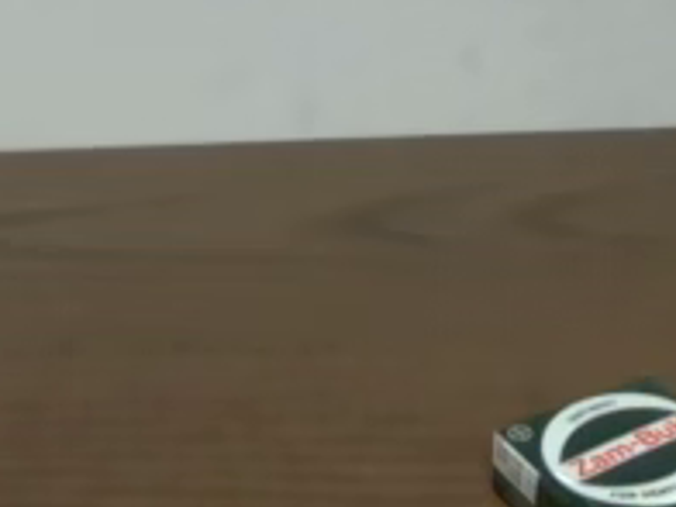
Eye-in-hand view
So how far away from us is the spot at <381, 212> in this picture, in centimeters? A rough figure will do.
around 55 centimeters
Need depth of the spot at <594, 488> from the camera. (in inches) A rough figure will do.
around 13 inches
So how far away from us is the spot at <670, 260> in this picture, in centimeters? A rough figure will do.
around 49 centimeters
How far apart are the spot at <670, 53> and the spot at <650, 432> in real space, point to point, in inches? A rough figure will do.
around 12 inches
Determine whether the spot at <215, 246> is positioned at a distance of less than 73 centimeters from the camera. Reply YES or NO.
YES
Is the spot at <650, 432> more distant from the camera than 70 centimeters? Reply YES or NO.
NO
